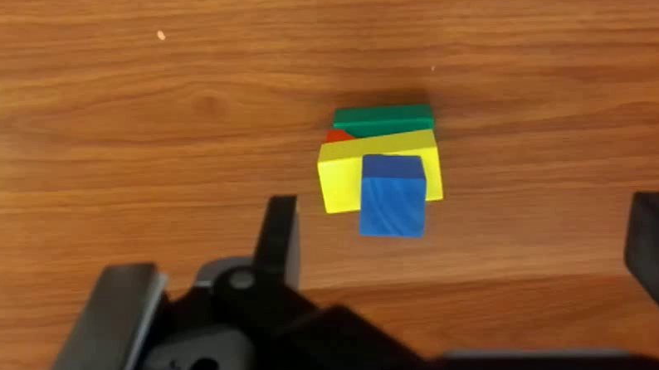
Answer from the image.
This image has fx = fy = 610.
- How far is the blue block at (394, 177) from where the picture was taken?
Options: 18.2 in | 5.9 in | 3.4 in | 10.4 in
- 10.4 in
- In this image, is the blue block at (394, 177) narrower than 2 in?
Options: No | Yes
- Yes
